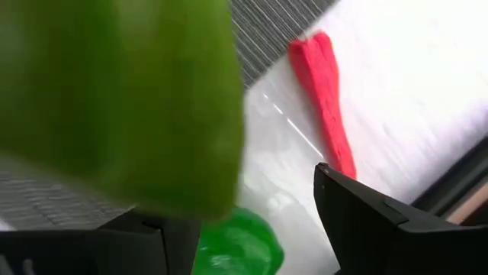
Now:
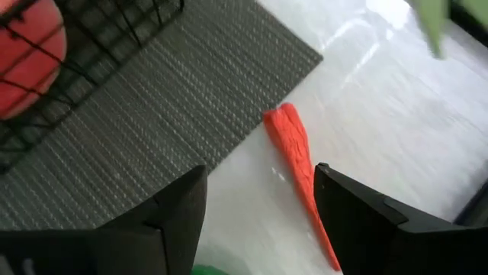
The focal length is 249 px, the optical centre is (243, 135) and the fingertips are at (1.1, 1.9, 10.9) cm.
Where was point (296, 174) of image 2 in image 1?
[323, 115]
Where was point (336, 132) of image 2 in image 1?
[369, 68]
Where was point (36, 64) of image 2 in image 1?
out of view
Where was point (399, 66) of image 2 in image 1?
out of view
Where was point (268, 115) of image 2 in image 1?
[298, 47]
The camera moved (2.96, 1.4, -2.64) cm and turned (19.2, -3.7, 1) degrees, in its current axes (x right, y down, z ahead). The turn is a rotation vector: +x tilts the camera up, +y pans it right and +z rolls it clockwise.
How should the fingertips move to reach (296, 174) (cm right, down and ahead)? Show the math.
Same point in image 1: (323, 115)
Lens distortion: small
Corrected for the turn = (323, 115) rotated by (-19.2, 3.7, -1) degrees = (344, 199)
Parallax in x = 344 - 296 = 48 px
Pixels from centre = 344 - 243 = 101 px
Depth = (focal length × move right - pixels from centre × move ahead) / parallax = (249 × 2.96 - 101 × (-2.64)) / 48 = (737.04 - (-266.64)) / 48 = 1003.68 / 48 = 20.9 cm
Right of the camera = (x - centre x) × depth / focal length = (296 - 243) × 20.9 / 249 = 4.4 cm
Down from the camera = (y - centre y) × depth / focal length = (174 - 135) × 20.9 / 249 = 3.3 cm
From the fingertips = (right, down, depth) - fingertips = (4.4, 3.3, 20.9) - (1.1, 1.9, 10.9) = (3.3, 1.4, 10.0) cm
Is that point where the fingertips would close? no
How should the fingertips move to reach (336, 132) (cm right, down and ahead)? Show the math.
Same point in image 1: (369, 68)
Lens distortion: small
Corrected for the turn = (369, 68) rotated by (-19.2, 3.7, -1) degrees = (385, 150)
Parallax in x = 385 - 336 = 49 px
Pixels from centre = 385 - 243 = 142 px
Depth = (focal length × move right - pixels from centre × move ahead) / parallax = (249 × 2.96 - 142 × (-2.64)) / 49 = (737.04 - (-374.88)) / 49 = 1111.92 / 49 = 22.7 cm
Right of the camera = (x - centre x) × depth / focal length = (336 - 243) × 22.7 / 249 = 8.5 cm
Down from the camera = (y - centre y) × depth / focal length = (132 - 135) × 22.7 / 249 = -0.3 cm
From the fingertips = (right, down, depth) - fingertips = (8.5, -0.3, 22.7) - (1.1, 1.9, 10.9) = (7.4, -2.2, 11.8) cm
Is that point where the fingertips would close? no
